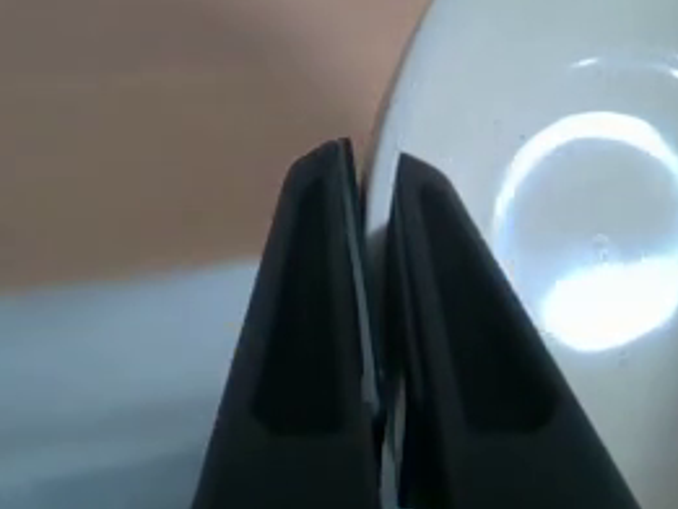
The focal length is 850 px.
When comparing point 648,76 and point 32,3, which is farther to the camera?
point 32,3

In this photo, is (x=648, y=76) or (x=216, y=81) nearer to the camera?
(x=648, y=76)

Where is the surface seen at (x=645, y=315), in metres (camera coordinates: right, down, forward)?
(0.062, 0.012, 0.174)

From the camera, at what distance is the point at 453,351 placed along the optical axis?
88 mm

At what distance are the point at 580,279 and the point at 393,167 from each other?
2.95 inches

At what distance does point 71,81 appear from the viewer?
0.235 meters

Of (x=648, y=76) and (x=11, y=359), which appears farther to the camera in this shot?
(x=11, y=359)

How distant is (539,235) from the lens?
167 millimetres

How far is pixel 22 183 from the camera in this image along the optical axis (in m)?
0.218

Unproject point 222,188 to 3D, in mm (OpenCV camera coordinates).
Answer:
(-32, -19, 235)

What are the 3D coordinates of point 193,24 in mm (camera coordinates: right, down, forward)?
(-44, -70, 255)

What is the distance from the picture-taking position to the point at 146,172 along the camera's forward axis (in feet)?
0.754

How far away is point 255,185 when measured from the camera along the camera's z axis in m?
0.238

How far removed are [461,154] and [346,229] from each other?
0.179 feet

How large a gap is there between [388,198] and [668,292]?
0.092 m

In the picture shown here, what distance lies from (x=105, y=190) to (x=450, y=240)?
147mm

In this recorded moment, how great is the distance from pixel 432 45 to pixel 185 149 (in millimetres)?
136

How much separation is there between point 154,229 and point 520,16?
119 mm

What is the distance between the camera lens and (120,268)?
0.216 metres

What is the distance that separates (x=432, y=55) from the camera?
0.369 feet

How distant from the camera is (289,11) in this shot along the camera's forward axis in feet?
0.874
